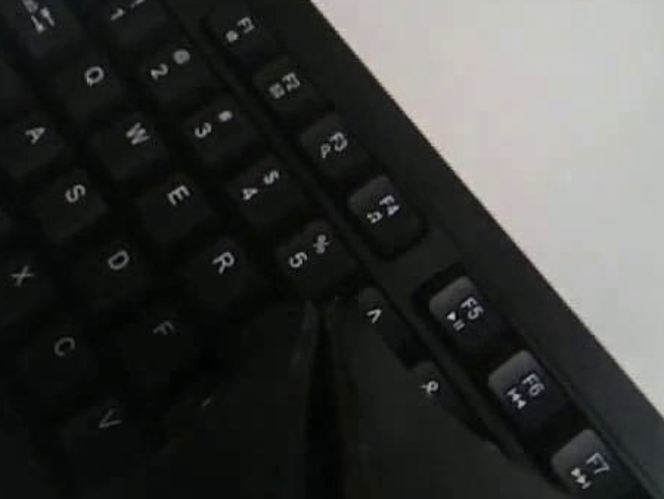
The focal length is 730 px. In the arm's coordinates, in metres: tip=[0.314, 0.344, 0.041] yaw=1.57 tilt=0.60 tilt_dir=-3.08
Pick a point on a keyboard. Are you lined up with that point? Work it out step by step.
Keyboard: pixel (129, 149)
Where the gripper would land if lowered straight down: (320, 386)
Offset right in the picture ~ -0.046 m
Offset up in the picture ~ 0.052 m
Picture right, in the arm's axes = (cos(yaw), sin(yaw)) = (cos(1.57), sin(1.57)) = (0.001, 1.000)
Picture up, in the arm's axes = (-sin(yaw), cos(yaw)) = (-1.000, 0.001)
Move = offset right * picture right + offset up * picture up = -0.046 * (0.001, 1.000) + 0.052 * (-1.000, 0.001) = (-0.052, -0.046) m
Target = tip + move = (0.314, 0.344) + (-0.052, -0.046) = (0.262, 0.298) m
Distance to move = sqrt((-0.052)**2 + (-0.046)**2) = 0.069 m
Lined up (within 0.02 m)? 0.069 >= 0.02, so no
